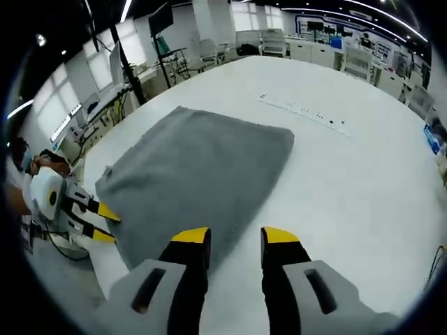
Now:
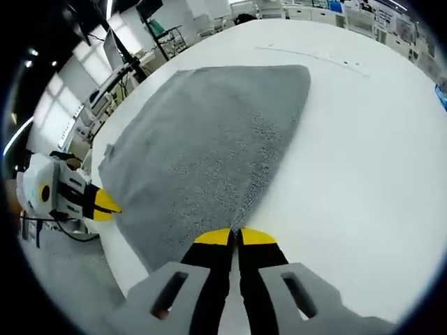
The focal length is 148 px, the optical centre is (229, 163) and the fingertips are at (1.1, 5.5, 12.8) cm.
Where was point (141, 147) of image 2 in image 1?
[137, 178]
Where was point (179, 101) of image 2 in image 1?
[175, 144]
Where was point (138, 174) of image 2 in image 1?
[133, 201]
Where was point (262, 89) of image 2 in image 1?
[249, 148]
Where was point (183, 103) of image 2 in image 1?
[179, 147]
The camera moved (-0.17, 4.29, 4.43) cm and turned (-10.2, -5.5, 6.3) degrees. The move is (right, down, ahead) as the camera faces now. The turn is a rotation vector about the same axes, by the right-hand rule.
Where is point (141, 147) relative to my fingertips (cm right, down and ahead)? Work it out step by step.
In image 1: (137, 178)
Lens distortion: too large to triangulate
Estimated depth ≈ 21.4 cm
Right of the camera ≈ -14.8 cm
Down from the camera ≈ -2.7 cm
Offset = (right, down, depth) − fingertips = (-14.8, -2.7, 21.4) − (1.1, 5.5, 12.8) = (-15.9, -8.2, 8.6) cm
Between the fingers? no
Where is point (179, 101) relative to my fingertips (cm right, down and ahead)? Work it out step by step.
In image 1: (175, 144)
Lens distortion: too large to triangulate
Estimated depth ≈ 23.9 cm
Right of the camera ≈ -9.2 cm
Down from the camera ≈ -11.3 cm
Offset = (right, down, depth) − fingertips = (-9.2, -11.3, 23.9) − (1.1, 5.5, 12.8) = (-10.3, -16.8, 11.1) cm
Between the fingers? no
